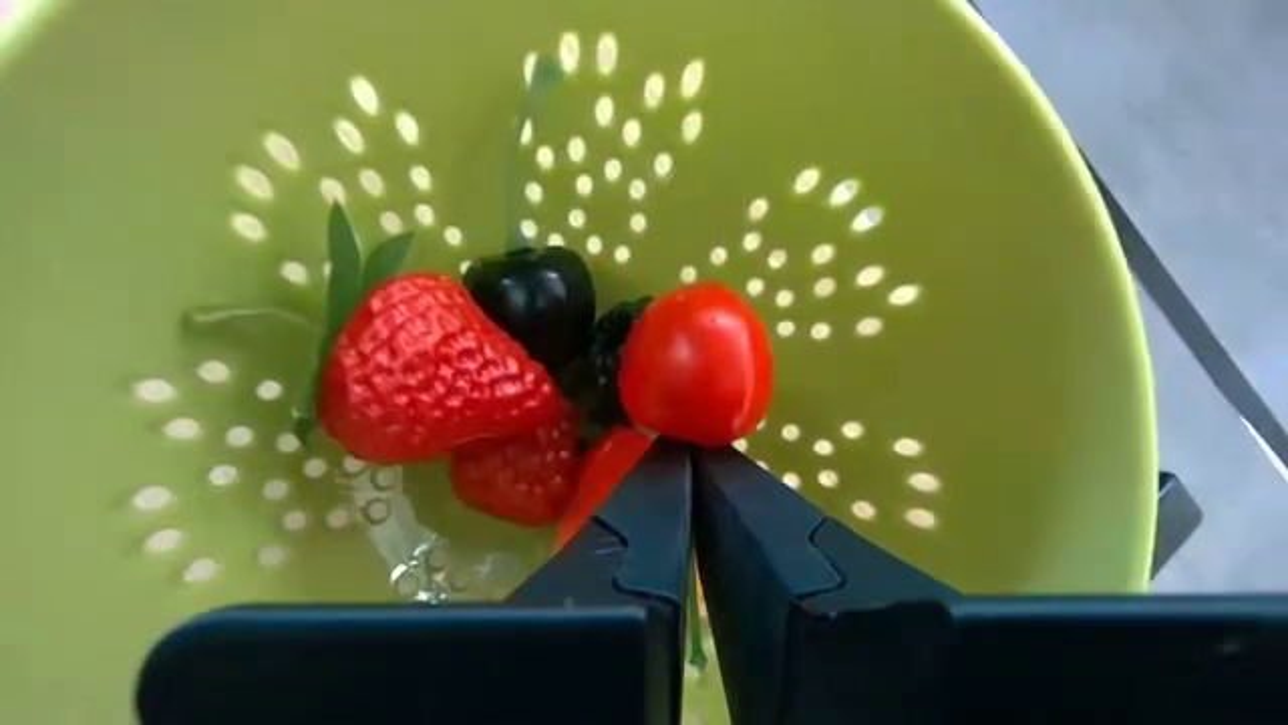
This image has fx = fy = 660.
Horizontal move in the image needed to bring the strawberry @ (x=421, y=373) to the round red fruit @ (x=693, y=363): right.
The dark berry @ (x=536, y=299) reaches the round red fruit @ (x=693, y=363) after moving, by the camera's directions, 2.6 cm to the right, 1.1 cm down and 1.7 cm back.
